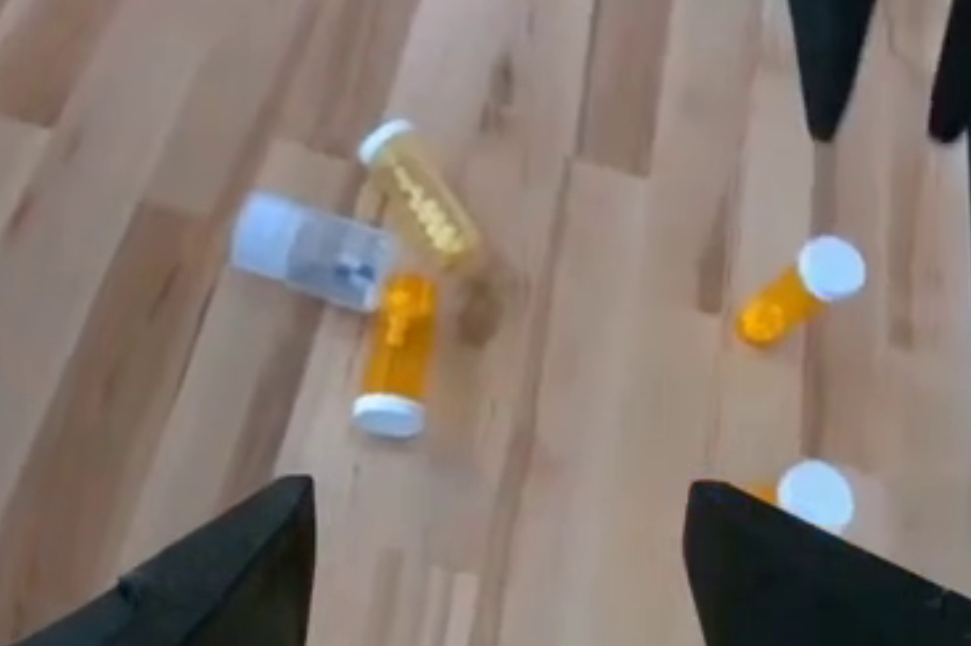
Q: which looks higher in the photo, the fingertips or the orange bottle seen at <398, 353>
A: The orange bottle seen at <398, 353> is higher in the photo.
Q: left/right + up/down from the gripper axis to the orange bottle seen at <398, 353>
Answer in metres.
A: The gripper should go 0.028 m left and 0.056 m down.
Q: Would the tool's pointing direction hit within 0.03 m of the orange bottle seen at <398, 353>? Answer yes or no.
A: no
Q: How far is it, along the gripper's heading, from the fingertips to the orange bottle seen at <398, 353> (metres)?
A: Estimated 0.231 m.
